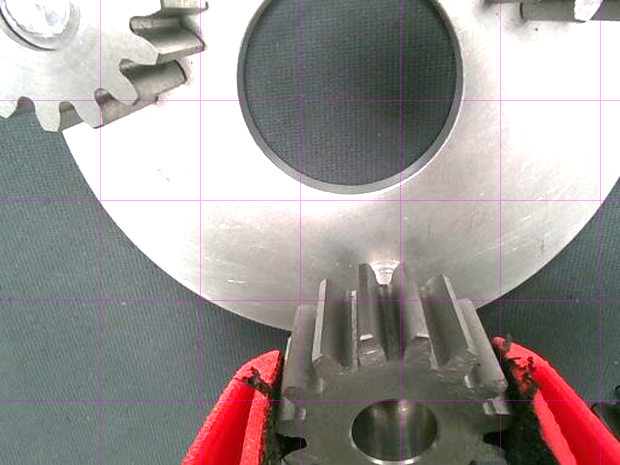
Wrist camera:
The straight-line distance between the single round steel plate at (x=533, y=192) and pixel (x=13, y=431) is 18.8 cm.
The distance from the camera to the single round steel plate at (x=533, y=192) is 11.0 cm.
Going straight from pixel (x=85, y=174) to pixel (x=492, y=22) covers 10.0 cm.
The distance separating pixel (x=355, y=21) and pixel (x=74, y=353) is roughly 13.1 cm.
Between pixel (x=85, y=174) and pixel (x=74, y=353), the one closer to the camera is pixel (x=85, y=174).
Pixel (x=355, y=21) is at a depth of 10.4 cm.
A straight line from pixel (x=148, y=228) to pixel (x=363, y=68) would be 6.7 cm long.
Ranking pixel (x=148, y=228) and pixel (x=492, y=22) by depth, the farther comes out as pixel (x=148, y=228).
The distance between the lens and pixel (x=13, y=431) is 17.1 cm.
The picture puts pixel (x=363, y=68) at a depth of 10.8 cm.
